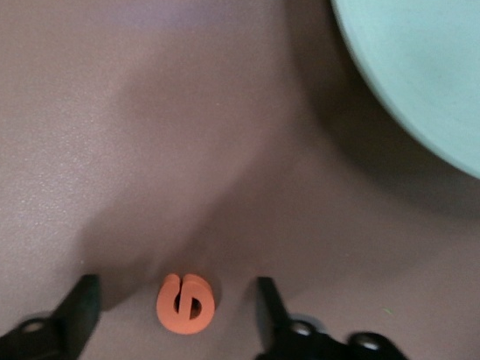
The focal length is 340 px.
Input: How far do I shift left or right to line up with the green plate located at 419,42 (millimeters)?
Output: 96mm right, more or less.
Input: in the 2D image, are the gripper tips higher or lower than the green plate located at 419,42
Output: The gripper tips are lower in the 2D image.
